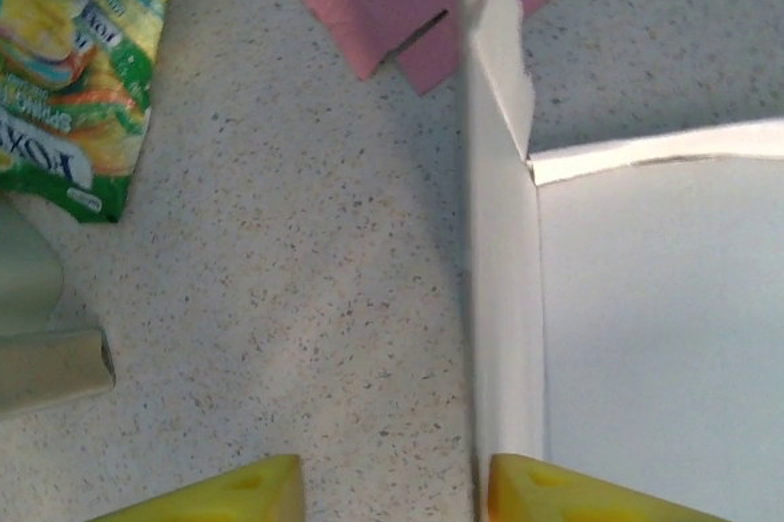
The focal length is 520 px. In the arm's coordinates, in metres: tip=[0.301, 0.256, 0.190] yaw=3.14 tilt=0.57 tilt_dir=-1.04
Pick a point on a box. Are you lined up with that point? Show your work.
Box: pixel (643, 265)
Spot straight below the gripper: (505, 367)
Gap right in the image ≈ 0.064 m
Gap up in the image ≈ 0.049 m
Image right, in the arm's axes = (cos(yaw), sin(yaw)) = (cos(3.14), sin(3.14)) = (-1.000, 0.002)
Image up, in the arm's axes = (-sin(yaw), cos(yaw)) = (-0.002, -1.000)
Move = gap right × image right + gap up × image up = 0.064 × (-1.000, 0.002) + 0.049 × (-0.002, -1.000) = (-0.064, -0.049) m
New position = tip + move = (0.301, 0.256) + (-0.064, -0.049) = (0.237, 0.207) m
Length of the move = √((-0.064)² + (-0.049)²) = 0.081 m
Lined up (within 0.02 m)? 0.081 ≥ 0.02, so no
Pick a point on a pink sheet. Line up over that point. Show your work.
Pink sheet: pixel (374, 5)
Spot straight below the gripper: (505, 367)
Gap right in the image ≈ -0.058 m
Gap up in the image ≈ 0.183 m
Image right, in the arm's axes = (cos(yaw), sin(yaw)) = (cos(3.14), sin(3.14)) = (-1.000, 0.002)
Image up, in the arm's axes = (-sin(yaw), cos(yaw)) = (-0.002, -1.000)
Move = gap right × image right + gap up × image up = -0.058 × (-1.000, 0.002) + 0.183 × (-0.002, -1.000) = (0.058, -0.183) m
New position = tip + move = (0.301, 0.256) + (0.058, -0.183) = (0.359, 0.073) m
Length of the move = √(0.058² + (-0.183)²) = 0.192 m
Lined up before the move (within 0.02 m)? 0.192 ≥ 0.02, so no
